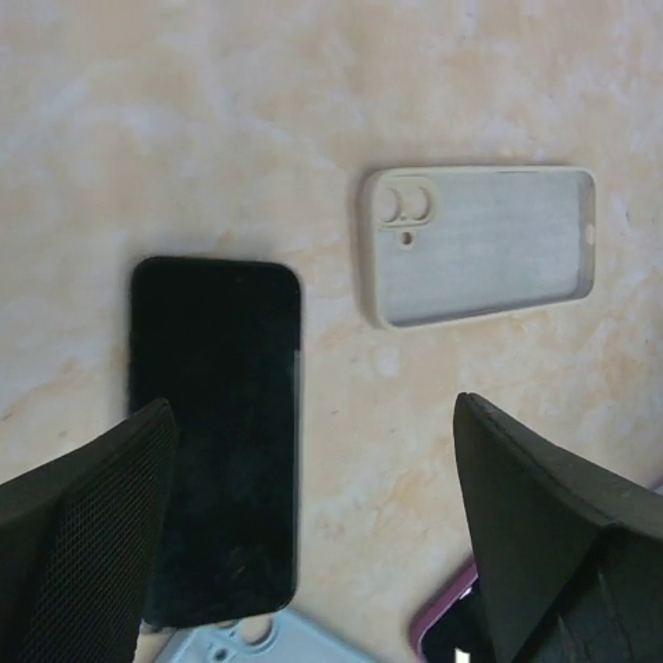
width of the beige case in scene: 7.7 centimeters
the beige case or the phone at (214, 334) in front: The phone
